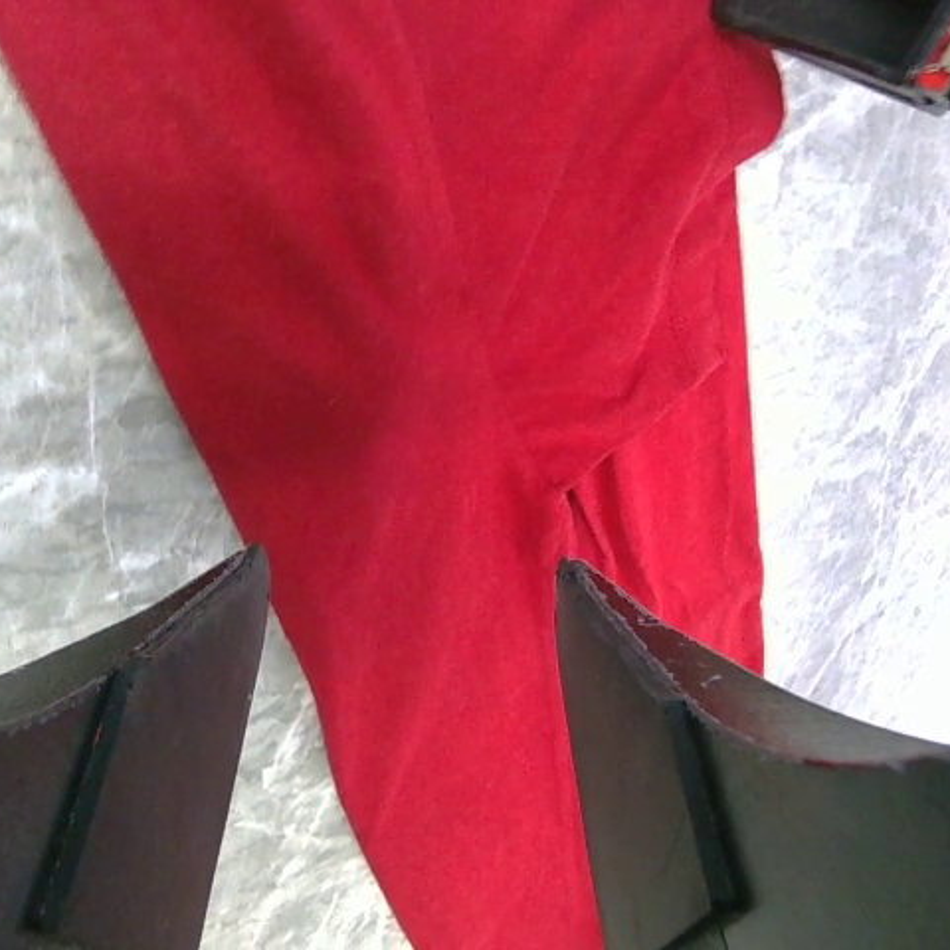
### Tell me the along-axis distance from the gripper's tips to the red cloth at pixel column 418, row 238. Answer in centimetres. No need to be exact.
I'd say 12 cm.

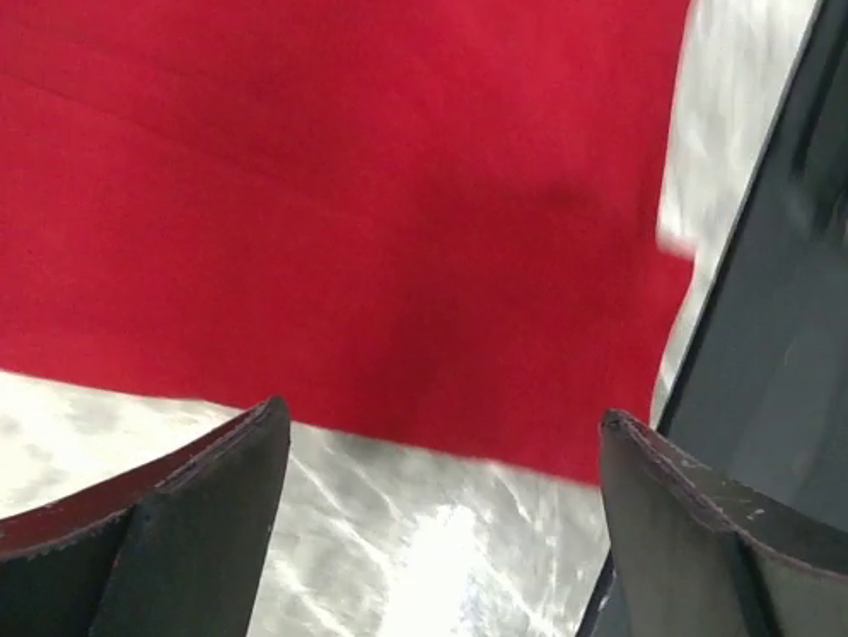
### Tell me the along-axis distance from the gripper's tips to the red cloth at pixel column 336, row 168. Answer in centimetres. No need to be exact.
I'd say 13 cm.

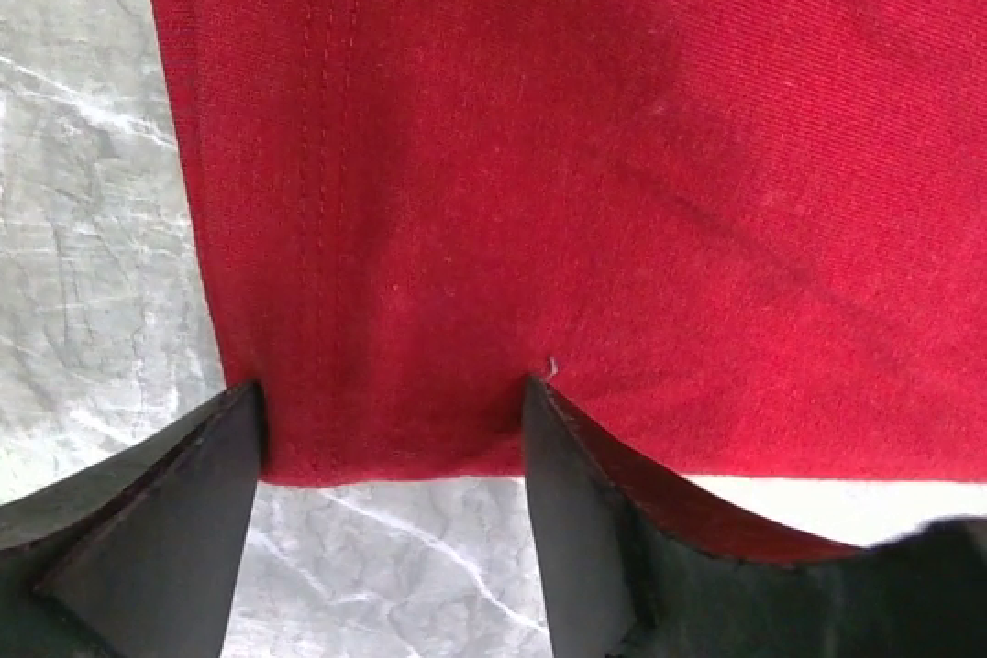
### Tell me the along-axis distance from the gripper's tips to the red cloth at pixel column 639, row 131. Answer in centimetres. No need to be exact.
I'd say 2 cm.

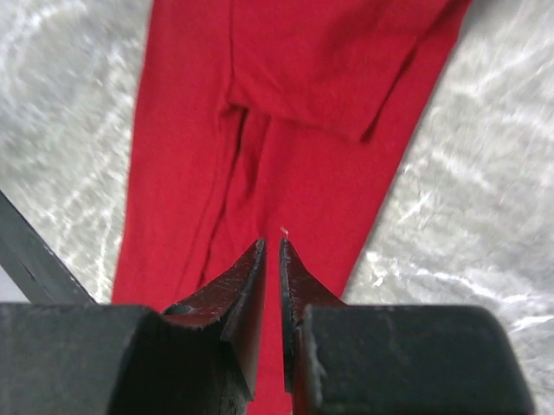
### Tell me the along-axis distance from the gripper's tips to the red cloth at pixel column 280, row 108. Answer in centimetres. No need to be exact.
I'd say 13 cm.

